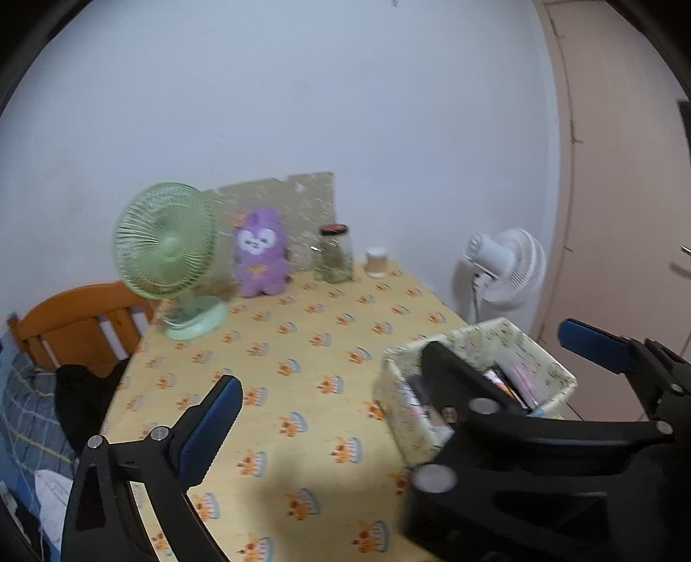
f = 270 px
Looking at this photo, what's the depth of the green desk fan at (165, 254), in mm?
About 373 millimeters.
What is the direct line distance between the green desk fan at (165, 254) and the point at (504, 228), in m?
About 1.115 meters.
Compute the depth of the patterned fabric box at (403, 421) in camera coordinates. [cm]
About 24.8 centimeters.
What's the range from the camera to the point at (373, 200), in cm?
About 73.5 centimeters.
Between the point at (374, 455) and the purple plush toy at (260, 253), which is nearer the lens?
The point at (374, 455).
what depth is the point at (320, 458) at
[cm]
About 27.7 centimeters.
